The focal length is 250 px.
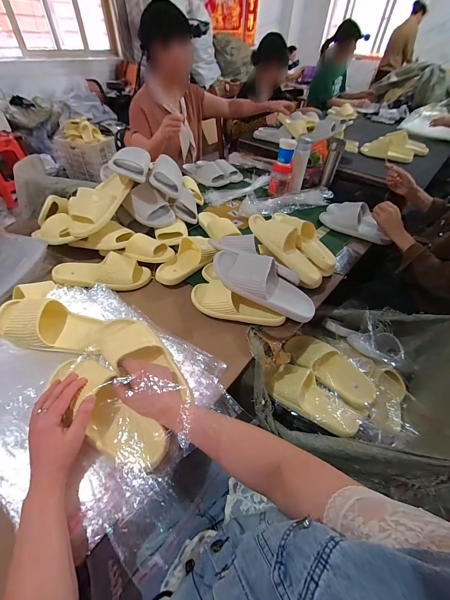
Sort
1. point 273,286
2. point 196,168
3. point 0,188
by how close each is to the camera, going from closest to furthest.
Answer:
point 273,286
point 196,168
point 0,188

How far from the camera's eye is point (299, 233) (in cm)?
75.5

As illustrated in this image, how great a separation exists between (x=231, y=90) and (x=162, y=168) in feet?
5.389

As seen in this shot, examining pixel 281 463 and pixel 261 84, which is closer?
pixel 281 463

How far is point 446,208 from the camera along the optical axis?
39.38 inches

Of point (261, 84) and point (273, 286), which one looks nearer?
point (273, 286)

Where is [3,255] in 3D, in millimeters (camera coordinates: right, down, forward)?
(-618, -124, 710)

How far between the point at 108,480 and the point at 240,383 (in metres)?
0.382

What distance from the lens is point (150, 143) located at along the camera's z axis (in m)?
1.126

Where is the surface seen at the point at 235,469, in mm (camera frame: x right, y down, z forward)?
(17, 265, 398)

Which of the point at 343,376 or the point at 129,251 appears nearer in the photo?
the point at 343,376

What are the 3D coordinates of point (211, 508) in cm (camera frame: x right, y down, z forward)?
(-2.4, 38.7, 47.2)

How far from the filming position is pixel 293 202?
109.8 centimetres

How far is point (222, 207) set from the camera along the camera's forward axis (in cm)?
106.3

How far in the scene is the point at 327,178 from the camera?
1.239 m

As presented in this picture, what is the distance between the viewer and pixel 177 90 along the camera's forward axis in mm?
1237

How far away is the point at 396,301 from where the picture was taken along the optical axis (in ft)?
3.194

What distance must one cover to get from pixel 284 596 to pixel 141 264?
73.3 cm

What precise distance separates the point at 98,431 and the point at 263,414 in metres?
0.367

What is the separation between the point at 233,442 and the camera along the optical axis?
41.3 cm

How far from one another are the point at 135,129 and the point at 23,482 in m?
1.369

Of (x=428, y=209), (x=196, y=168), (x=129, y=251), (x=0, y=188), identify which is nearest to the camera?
(x=129, y=251)

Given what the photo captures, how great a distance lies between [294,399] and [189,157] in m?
1.316
